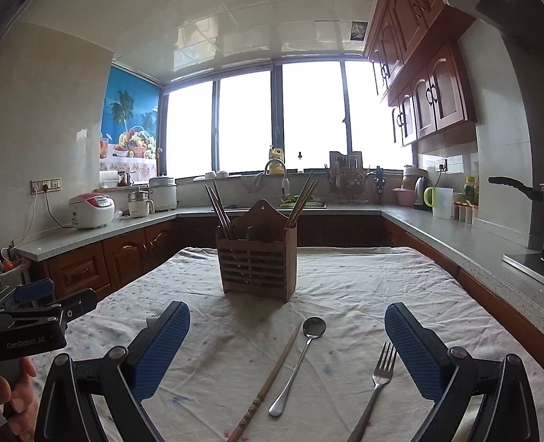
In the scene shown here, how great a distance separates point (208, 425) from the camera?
15.5cm

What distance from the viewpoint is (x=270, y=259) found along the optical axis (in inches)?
16.48

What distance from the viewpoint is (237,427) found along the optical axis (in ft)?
0.508

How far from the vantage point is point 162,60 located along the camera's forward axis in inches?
69.24

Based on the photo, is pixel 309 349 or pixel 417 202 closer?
pixel 309 349

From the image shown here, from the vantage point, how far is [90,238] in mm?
903

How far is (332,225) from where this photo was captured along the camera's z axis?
4.659 feet

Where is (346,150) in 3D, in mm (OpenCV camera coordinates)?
(677, -659, 2035)

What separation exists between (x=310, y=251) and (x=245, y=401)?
542 mm

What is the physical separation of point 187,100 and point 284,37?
1285mm

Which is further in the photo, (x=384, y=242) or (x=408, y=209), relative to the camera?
(x=408, y=209)

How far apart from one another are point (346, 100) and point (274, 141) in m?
0.813

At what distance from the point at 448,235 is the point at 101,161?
2337mm

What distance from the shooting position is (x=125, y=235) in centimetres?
116.4

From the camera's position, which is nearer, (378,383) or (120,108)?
(378,383)

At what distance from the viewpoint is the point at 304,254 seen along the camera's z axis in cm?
69.2

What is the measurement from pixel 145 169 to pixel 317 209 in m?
1.847

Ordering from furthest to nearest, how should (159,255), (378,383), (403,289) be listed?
1. (159,255)
2. (403,289)
3. (378,383)

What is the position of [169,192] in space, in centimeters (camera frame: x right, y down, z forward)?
(-91.2, -25.6, 193.8)

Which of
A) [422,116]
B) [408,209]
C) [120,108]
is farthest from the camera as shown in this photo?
[120,108]

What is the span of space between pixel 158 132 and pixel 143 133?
0.886 ft

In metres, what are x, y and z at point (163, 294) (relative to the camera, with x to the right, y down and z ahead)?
(-0.238, 0.155, 0.454)

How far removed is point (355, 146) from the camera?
2010 mm
